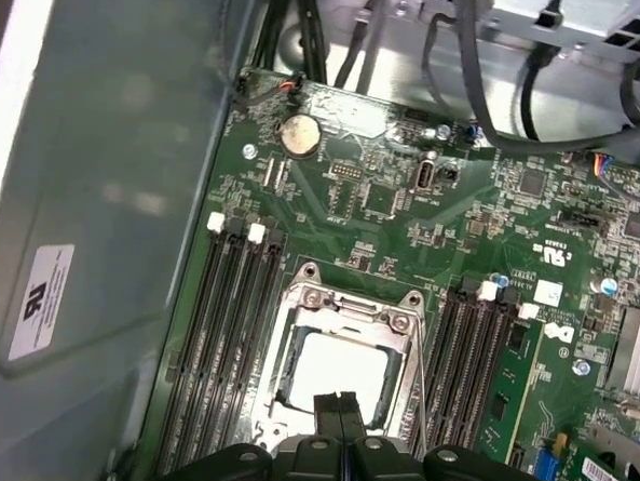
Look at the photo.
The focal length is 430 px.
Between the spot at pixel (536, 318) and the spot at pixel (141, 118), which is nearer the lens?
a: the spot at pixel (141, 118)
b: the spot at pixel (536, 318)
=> a
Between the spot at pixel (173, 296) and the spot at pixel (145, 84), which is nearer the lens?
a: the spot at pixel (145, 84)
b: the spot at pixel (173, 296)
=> a
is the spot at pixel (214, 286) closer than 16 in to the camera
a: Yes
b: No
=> a
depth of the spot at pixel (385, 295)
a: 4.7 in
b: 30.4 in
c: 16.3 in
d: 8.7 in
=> d
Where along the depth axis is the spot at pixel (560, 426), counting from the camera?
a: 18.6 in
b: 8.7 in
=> b
